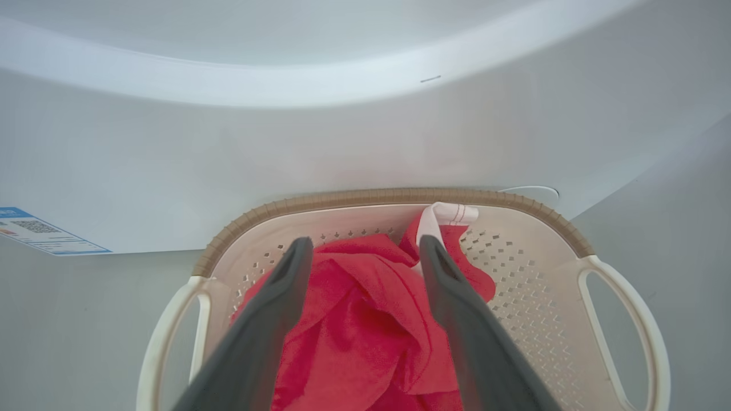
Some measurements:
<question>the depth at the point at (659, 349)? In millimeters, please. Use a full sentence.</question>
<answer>In camera coordinates, the point at (659, 349) has a depth of 138 mm.</answer>
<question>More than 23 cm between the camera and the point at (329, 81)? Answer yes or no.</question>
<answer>No</answer>
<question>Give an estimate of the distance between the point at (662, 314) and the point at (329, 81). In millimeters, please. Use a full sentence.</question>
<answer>The point at (662, 314) and the point at (329, 81) sit about 504 mm from each other.</answer>
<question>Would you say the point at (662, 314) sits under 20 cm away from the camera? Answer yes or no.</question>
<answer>No</answer>
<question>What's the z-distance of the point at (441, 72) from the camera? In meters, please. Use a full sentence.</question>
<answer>In camera coordinates, the point at (441, 72) has a depth of 0.136 m.</answer>
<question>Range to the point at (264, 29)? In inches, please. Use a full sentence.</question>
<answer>The range from the camera to the point at (264, 29) is 4.7 in.</answer>
